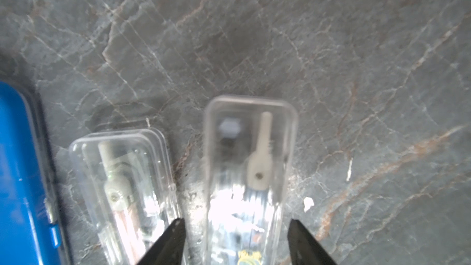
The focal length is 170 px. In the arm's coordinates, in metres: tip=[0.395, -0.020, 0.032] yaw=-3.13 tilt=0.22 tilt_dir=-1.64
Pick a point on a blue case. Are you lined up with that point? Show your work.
Blue case: pixel (33, 254)
Going straight down, the gripper lands at: (240, 201)
Gap right in the picture ≈ -0.122 m
Gap up in the picture ≈ -0.021 m
Picture right, in the arm's axes = (cos(yaw), sin(yaw)) = (cos(-3.13), sin(-3.13)) = (-1.000, -0.012)
Picture up, in the arm's axes = (-sin(yaw), cos(yaw)) = (0.012, -1.000)
Move = gap right × picture right + gap up × picture up = -0.122 × (-1.000, -0.012) + (-0.021) × (0.012, -1.000) = (0.122, 0.022) m
Target = tip + move = (0.395, -0.020) + (0.122, 0.022) = (0.517, 0.002) m
Distance to move = √(0.122² + 0.022²) = 0.124 m
Lined up (within 0.02 m)? 0.124 ≥ 0.02, so no
